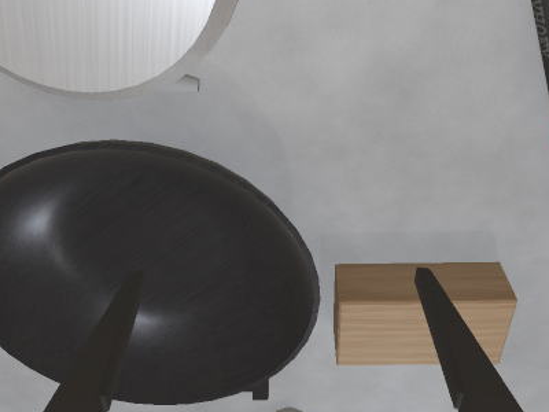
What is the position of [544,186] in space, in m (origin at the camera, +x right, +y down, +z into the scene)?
(0.137, -0.011, 0.268)

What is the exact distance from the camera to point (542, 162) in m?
0.260

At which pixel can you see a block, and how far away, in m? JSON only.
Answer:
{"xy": [397, 316], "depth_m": 0.285}

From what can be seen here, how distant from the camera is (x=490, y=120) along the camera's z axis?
0.806 ft

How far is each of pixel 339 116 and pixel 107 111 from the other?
0.110 metres

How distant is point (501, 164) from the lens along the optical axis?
0.855 ft

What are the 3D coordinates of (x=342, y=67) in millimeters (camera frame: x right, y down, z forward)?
(30, -62, 231)

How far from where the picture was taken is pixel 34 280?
29.3cm

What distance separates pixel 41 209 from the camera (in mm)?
269

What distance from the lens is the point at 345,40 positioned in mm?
224

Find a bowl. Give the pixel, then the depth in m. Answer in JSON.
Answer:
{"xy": [158, 223], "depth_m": 0.283}

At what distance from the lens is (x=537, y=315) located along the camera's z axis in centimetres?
32.6

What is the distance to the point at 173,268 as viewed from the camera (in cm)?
30.4
